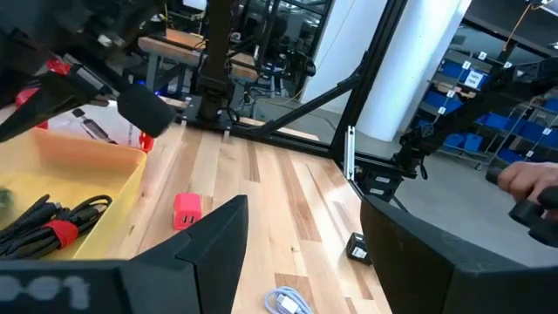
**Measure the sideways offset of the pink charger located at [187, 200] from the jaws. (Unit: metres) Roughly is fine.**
left by 0.14 metres

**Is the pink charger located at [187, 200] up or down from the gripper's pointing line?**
down

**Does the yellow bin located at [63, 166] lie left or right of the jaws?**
left

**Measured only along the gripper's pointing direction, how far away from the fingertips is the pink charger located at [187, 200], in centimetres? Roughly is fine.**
about 25 centimetres

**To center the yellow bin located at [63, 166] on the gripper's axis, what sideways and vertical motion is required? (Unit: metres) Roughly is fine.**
left by 0.32 metres and down by 0.09 metres

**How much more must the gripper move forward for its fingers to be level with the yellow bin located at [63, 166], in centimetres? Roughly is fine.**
about 27 centimetres

